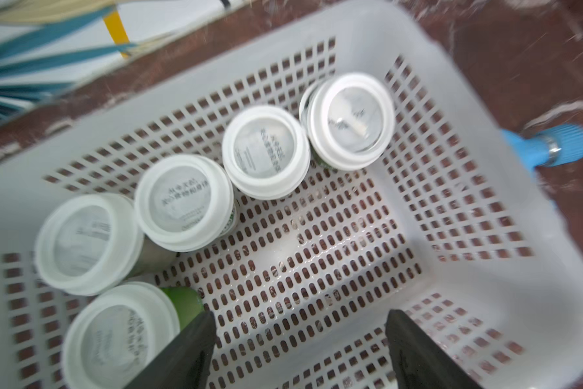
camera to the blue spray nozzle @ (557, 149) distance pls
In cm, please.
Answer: 22.0 cm.
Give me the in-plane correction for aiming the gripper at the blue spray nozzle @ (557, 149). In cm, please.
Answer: Right by 25.9 cm and up by 2.7 cm.
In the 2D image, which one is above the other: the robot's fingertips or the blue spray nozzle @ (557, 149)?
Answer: The blue spray nozzle @ (557, 149).
